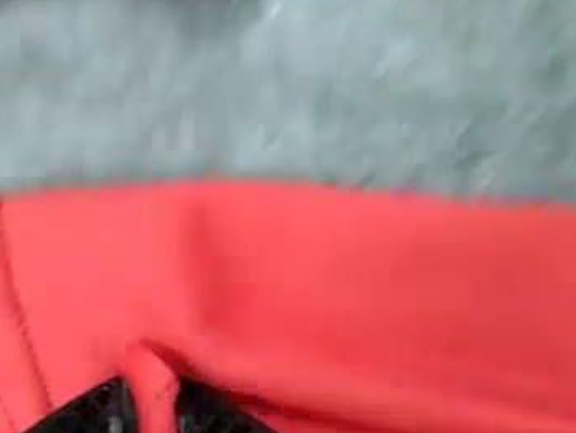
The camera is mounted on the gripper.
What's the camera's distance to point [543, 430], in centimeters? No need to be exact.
Somewhere near 13 centimeters.

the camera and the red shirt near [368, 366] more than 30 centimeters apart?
No

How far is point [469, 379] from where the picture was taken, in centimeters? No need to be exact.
Point [469, 379] sits about 13 centimeters away.

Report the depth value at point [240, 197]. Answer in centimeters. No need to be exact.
About 12 centimeters from the camera.

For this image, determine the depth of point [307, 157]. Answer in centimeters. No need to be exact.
Point [307, 157] sits about 13 centimeters away.

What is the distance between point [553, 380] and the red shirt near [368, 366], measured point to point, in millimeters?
Just about 31 millimeters.

